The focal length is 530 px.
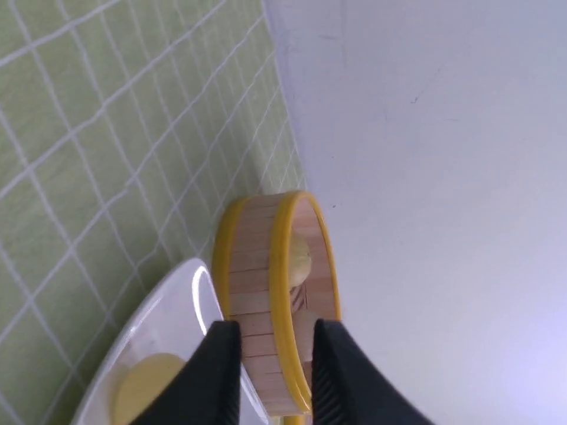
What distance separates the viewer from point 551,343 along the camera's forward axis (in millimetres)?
968

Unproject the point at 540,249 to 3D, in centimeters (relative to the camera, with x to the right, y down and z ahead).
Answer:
(40.7, 5.9, 87.3)

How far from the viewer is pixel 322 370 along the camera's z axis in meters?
0.10

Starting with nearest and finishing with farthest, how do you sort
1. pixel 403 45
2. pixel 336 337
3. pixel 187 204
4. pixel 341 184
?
pixel 336 337 < pixel 187 204 < pixel 403 45 < pixel 341 184

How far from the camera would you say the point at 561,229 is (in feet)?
2.77

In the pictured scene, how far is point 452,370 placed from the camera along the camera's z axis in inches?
41.37

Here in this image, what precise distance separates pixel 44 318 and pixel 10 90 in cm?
11.4

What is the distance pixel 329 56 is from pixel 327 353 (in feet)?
2.35

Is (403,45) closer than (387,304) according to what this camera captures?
Yes

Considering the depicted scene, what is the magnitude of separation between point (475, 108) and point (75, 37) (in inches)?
23.84

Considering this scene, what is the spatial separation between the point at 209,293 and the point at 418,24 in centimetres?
50.7

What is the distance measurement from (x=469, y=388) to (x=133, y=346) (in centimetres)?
92.5

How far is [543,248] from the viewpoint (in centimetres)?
87.0

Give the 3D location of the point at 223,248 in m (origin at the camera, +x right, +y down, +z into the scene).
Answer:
(-0.052, 0.031, 0.464)

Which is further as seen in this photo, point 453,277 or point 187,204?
point 453,277

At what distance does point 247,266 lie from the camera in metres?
0.44

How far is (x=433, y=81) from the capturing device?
764 millimetres

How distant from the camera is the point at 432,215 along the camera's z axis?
882 mm

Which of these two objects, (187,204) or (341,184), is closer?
(187,204)

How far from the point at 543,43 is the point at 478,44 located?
0.251 feet

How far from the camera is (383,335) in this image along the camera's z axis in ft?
3.41

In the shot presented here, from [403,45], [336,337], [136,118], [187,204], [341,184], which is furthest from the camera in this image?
[341,184]

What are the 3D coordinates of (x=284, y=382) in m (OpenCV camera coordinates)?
(0.001, 0.144, 0.451)
